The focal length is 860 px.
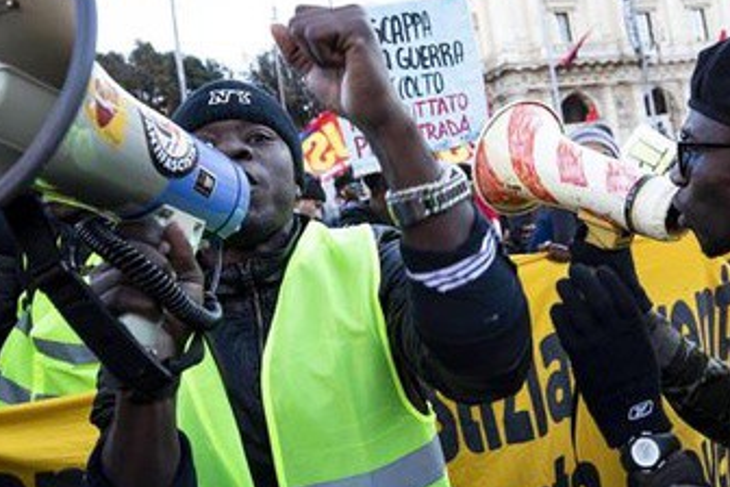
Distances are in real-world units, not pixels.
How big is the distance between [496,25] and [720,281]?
162ft

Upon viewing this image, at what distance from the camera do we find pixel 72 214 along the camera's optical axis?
1390 millimetres

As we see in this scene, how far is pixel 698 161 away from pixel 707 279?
2316 millimetres

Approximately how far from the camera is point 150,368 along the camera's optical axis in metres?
1.39

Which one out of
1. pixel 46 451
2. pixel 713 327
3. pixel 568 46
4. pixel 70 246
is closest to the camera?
pixel 70 246

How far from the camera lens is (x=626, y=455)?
183 centimetres

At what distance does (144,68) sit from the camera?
123 ft

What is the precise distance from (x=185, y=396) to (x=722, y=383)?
1388 millimetres

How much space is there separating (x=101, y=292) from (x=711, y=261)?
10.8 ft

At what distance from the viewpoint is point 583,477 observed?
10.8ft

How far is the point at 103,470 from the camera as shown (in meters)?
1.70

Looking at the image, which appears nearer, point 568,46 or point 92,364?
point 92,364

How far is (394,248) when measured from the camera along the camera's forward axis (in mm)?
2061

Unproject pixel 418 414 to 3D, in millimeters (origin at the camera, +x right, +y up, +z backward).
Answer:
(125, -397, -2012)

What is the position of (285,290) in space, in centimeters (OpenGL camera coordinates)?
(-18, -11, -196)

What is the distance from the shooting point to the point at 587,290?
1.90m

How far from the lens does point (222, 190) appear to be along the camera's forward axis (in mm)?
1585

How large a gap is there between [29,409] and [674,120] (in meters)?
53.9

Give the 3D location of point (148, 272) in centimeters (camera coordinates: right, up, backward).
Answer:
(-34, -5, -137)

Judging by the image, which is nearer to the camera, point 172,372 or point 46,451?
point 172,372

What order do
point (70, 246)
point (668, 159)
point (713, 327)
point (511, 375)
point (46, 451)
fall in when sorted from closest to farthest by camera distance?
point (70, 246), point (511, 375), point (46, 451), point (668, 159), point (713, 327)

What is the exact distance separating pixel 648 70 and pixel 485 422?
55.0 meters

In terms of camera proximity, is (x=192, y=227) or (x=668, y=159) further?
(x=668, y=159)
